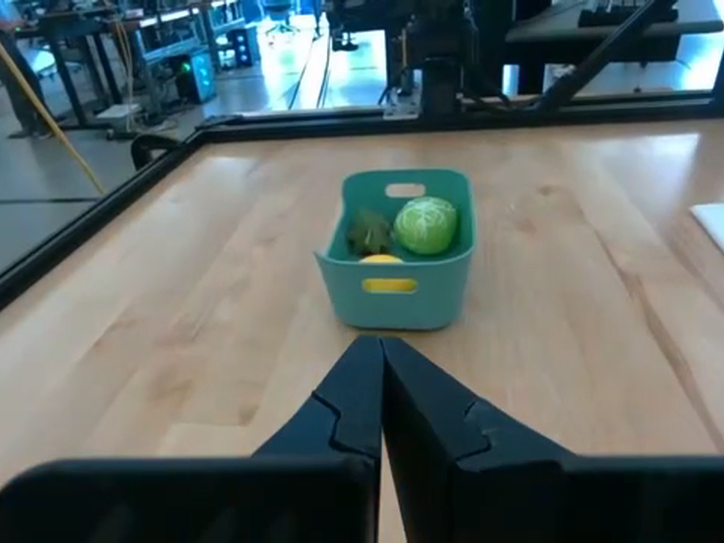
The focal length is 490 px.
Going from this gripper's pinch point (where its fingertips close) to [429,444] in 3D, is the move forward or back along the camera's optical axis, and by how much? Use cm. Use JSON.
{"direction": "back", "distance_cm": 4.1}

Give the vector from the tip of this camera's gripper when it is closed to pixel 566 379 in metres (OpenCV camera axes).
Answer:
(0.111, 0.041, 0.172)

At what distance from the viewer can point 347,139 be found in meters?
0.698

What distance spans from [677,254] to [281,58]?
5.439 m

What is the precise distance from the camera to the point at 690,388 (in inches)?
10.65

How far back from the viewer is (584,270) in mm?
375

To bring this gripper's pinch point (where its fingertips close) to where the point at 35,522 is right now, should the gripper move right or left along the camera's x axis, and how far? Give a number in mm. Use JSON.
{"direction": "left", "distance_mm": 29}

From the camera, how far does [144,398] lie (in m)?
0.292

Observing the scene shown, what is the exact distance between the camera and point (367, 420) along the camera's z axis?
0.068 meters

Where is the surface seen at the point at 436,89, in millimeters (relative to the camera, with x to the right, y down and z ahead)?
(103, -254, 689)

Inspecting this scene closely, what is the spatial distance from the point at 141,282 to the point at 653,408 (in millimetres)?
380

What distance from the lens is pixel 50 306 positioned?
0.388m

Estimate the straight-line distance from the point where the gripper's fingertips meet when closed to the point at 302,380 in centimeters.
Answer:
19.7

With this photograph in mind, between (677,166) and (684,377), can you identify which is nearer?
(684,377)

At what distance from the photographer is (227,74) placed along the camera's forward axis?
209.28 inches

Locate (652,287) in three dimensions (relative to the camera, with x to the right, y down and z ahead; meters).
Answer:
(0.203, 0.011, 0.350)

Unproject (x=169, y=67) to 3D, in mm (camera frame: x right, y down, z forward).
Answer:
(-1704, -1805, 4227)

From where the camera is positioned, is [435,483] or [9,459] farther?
[9,459]

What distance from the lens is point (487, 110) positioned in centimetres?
69.7

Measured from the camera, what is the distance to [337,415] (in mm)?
69

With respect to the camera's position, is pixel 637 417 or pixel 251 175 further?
pixel 251 175

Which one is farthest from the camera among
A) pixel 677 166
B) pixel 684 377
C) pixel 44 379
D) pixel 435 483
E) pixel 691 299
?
pixel 677 166

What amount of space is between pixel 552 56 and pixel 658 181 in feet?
1.903

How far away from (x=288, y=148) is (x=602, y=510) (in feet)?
2.262

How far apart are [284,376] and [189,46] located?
4.686 meters

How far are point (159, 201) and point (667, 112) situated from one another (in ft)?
2.163

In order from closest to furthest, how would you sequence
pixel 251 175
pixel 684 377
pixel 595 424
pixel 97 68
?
pixel 595 424, pixel 684 377, pixel 251 175, pixel 97 68
